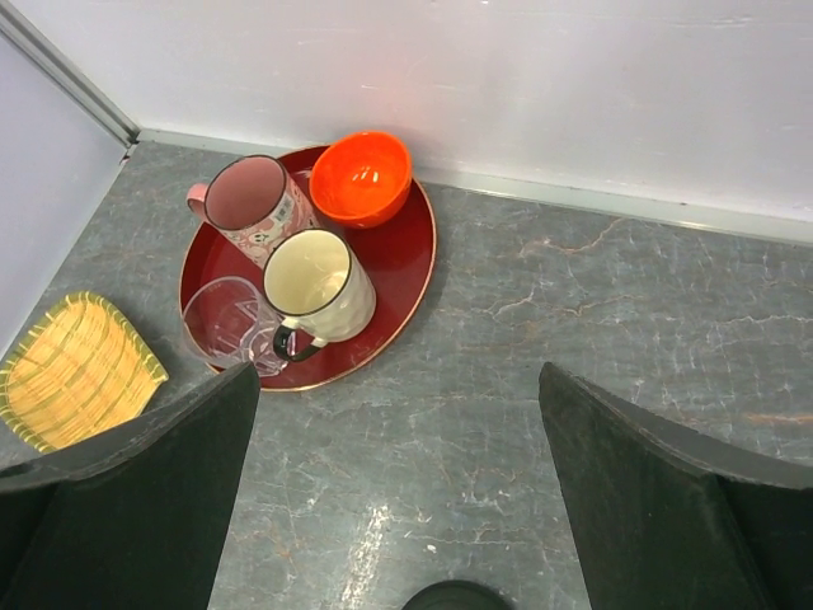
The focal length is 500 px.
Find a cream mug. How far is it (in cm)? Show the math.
Pixel: (318, 285)
Edges: (287, 239), (334, 341)
Size in pixels = sqrt((334 - 287)^2 + (341 - 239)^2) = 112 px
True size: about 10.7 cm
Distance from the camera = focal length * true size / size in pixels = 500 * 10.7 / 112 = 47.8 cm
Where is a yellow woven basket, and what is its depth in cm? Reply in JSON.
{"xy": [83, 374], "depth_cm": 57.9}
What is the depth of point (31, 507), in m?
0.059
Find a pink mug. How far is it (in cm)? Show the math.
Pixel: (252, 202)
Edges: (223, 169), (279, 243)
Size in pixels = sqrt((279 - 223)^2 + (243 - 169)^2) = 93 px
True size: about 9.3 cm
Distance from the camera = focal length * true size / size in pixels = 500 * 9.3 / 93 = 50.0 cm
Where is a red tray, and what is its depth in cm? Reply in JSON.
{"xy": [396, 250], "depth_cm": 53.4}
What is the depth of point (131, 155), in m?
0.730
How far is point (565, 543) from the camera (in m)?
0.390
